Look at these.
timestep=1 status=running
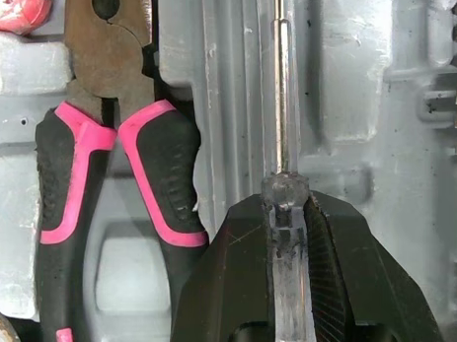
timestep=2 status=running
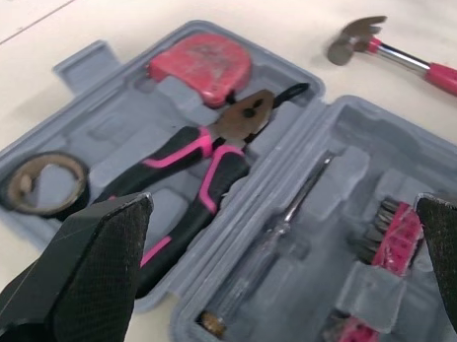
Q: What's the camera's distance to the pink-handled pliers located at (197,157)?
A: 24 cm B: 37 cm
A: A
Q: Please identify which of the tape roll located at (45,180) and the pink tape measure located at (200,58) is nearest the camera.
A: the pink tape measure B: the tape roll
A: B
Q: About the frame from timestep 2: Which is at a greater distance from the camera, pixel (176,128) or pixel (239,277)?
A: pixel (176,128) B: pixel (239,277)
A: A
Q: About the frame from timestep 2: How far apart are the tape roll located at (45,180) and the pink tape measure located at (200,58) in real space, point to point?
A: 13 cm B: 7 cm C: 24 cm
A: A
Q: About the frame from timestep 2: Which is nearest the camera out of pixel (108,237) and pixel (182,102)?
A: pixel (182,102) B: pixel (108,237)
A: B
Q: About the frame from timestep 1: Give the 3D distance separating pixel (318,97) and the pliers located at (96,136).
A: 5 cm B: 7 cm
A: B
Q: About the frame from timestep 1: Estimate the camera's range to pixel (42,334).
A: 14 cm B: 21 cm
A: A
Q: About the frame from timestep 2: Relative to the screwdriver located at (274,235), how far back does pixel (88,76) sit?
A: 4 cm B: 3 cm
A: A
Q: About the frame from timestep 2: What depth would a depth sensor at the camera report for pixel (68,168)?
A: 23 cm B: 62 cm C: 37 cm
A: A
